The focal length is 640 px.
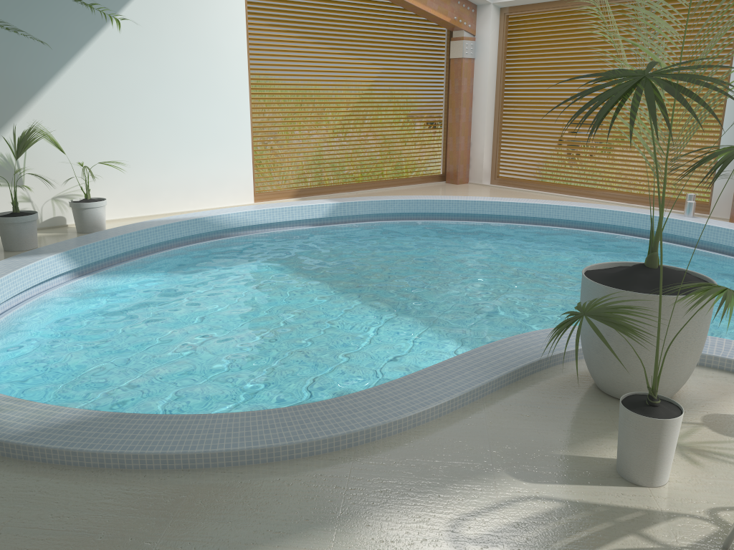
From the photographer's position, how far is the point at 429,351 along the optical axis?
4.71m

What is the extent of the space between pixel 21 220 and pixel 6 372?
8.84 feet

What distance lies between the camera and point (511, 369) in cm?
358

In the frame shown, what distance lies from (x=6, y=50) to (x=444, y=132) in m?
7.25

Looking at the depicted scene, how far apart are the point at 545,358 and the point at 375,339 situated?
154 centimetres

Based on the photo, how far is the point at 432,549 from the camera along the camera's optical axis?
7.48ft

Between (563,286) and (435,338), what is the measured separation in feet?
6.54

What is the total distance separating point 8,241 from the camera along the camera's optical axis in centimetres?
653

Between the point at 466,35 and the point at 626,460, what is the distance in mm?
9650

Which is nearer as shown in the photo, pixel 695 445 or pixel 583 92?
pixel 583 92

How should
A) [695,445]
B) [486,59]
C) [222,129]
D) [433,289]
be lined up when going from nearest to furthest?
1. [695,445]
2. [433,289]
3. [222,129]
4. [486,59]

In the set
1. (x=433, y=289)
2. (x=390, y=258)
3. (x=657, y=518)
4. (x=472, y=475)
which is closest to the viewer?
(x=657, y=518)

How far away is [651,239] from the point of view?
3300 millimetres

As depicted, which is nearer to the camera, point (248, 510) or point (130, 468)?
point (248, 510)

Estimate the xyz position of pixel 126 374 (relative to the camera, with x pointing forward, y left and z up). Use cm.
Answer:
(431, 163, -67)

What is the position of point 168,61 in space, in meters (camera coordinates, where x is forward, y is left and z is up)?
(8.17, 2.55, 2.75)

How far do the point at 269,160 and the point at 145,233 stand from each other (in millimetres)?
9776

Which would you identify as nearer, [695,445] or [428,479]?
[428,479]

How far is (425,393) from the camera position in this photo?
10.8ft

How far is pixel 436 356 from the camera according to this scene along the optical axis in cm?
461

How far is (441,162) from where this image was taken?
12.2m

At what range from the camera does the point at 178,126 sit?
843 cm

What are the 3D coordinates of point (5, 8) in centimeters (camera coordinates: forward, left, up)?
(694, 395, 292)
